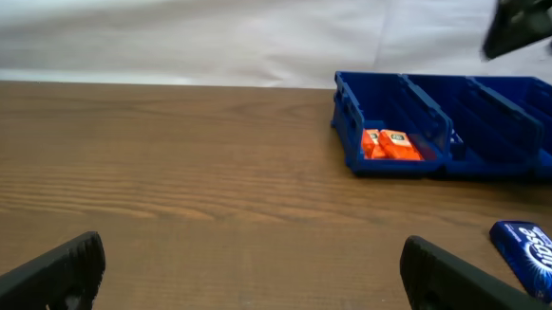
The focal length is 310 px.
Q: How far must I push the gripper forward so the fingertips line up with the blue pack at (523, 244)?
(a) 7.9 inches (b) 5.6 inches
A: (b)
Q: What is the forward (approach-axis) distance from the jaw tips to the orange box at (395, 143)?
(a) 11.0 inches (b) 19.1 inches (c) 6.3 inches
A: (a)
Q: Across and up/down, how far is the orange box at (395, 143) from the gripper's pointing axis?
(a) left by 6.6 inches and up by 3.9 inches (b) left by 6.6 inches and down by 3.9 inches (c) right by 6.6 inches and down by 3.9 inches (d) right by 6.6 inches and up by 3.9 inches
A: (c)
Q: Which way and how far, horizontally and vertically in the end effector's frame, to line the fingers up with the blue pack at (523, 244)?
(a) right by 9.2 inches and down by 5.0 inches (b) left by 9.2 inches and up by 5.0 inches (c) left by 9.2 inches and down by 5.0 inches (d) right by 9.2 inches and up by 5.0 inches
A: (a)
